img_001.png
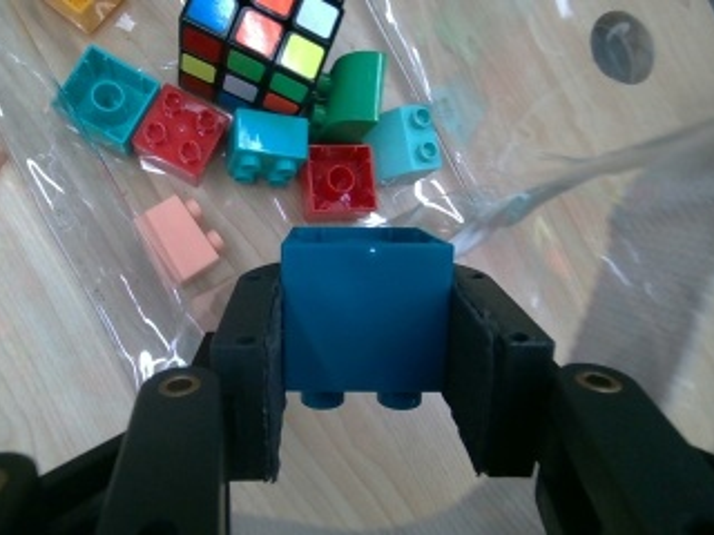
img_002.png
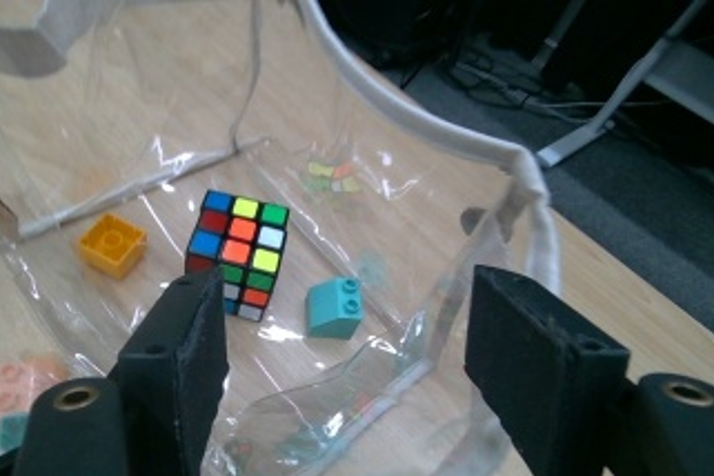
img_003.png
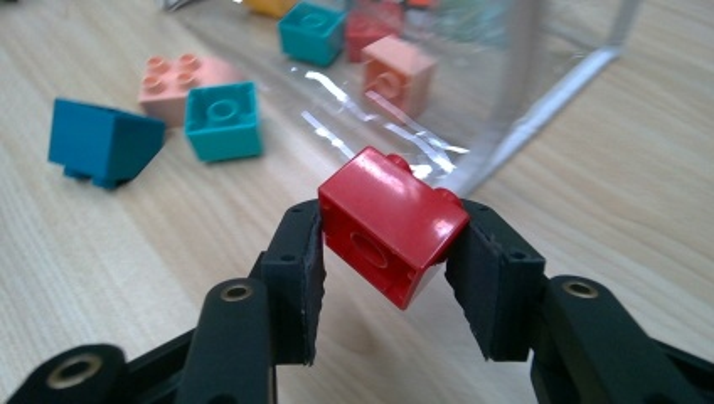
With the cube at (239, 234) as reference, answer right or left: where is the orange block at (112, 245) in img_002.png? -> left
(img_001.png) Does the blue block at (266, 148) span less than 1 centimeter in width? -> no
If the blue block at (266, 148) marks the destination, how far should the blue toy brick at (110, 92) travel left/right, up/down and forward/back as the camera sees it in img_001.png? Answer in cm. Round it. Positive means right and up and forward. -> +7, -2, +0
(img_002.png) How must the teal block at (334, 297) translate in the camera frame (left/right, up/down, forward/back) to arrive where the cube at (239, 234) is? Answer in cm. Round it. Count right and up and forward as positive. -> -6, +4, -3
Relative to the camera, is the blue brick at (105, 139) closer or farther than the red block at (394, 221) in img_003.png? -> farther
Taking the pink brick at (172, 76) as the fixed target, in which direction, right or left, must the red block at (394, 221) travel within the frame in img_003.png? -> left
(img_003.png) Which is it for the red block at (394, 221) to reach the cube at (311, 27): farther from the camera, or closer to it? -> farther
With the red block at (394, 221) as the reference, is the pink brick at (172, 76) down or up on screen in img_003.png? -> up
